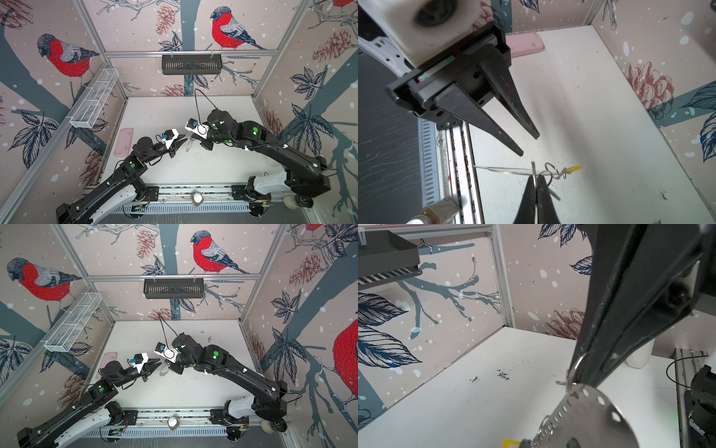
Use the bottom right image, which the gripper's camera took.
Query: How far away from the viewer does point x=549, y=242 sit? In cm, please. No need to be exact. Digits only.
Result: 72
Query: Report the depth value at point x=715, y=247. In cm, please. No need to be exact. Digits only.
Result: 8
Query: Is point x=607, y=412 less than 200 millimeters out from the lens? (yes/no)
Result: yes
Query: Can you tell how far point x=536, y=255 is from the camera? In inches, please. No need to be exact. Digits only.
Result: 31
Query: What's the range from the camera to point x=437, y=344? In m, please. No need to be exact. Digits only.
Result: 0.72
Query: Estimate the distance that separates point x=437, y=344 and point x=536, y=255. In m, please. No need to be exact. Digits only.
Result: 0.49
